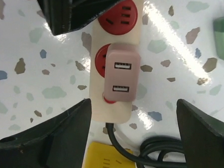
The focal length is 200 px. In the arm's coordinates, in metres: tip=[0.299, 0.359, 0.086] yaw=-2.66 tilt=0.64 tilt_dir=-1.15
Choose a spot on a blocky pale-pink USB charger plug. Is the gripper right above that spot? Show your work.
Blocky pale-pink USB charger plug: pixel (120, 75)
Where the gripper would land: (133, 101)
Gap right in the image ~ -0.010 m
Gap up in the image ~ 0.022 m
Image right, in the arm's axes = (cos(yaw), sin(yaw)) = (cos(-2.66), sin(-2.66)) = (-0.886, -0.463)
Image up, in the arm's axes = (-sin(yaw), cos(yaw)) = (0.463, -0.886)
Move = gap right * image right + gap up * image up = -0.010 * (-0.886, -0.463) + 0.022 * (0.463, -0.886) = (0.019, -0.015) m
New position = tip + move = (0.299, 0.359) + (0.019, -0.015) = (0.318, 0.344) m
Distance to move = sqrt(0.019**2 + (-0.015)**2) = 0.024 m
Lined up (within 0.02 m)? 0.024 >= 0.02, so no
